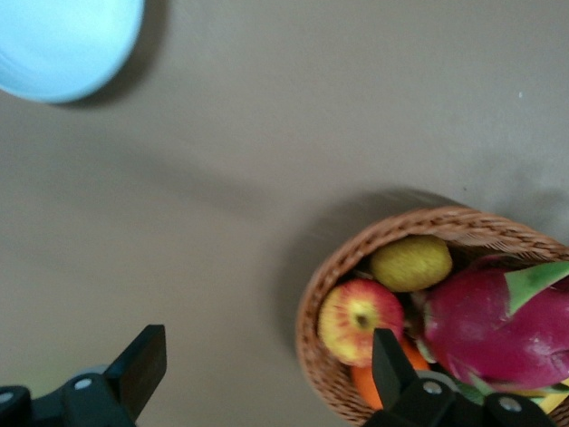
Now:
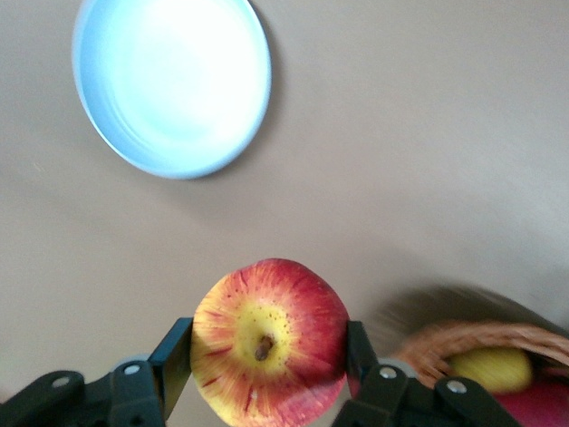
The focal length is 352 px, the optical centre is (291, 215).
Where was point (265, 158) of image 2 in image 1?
[156, 68]
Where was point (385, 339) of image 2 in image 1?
[320, 262]
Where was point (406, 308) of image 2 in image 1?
[337, 224]
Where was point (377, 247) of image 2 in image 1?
[295, 158]
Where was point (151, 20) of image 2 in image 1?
out of view
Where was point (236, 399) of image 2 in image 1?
moved
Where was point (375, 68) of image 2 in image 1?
out of view
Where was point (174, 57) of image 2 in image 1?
out of view
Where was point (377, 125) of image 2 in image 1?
[274, 14]
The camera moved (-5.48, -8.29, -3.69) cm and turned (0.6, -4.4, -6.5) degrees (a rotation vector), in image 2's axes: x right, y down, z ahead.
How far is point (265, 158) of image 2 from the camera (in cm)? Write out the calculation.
Match in image 1: (156, 68)
Lens distortion: small
Without the rotation = (156, 68) rotated by (-0.6, 4.4, 6.5) degrees = (203, 63)
Parallax in y = 63 - 158 = -95 px
Pixels from centre = 63 - 215 = -152 px
Depth = (focal length * move down - pixels from centre * move ahead) / parallax = (352 * (-8.29) - (-152) * (-3.69)) / (-95) = (-2918.08 - 560.88) / (-95) = -3478.96 / (-95) = 36.6 cm
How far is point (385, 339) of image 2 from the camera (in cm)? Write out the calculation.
Match in image 1: (320, 262)
Lens distortion: small
Without the rotation = (320, 262) rotated by (-0.6, 4.4, 6.5) degrees = (342, 271)
Parallax in y = 271 - 339 = -68 px
Pixels from centre = 271 - 215 = 56 px
Depth = (focal length * move down - pixels from centre * move ahead) / parallax = (352 * (-8.29) - 56 * (-3.69)) / (-68) = (-2918.08 - (-206.64)) / (-68) = -2711.44 / (-68) = 39.9 cm
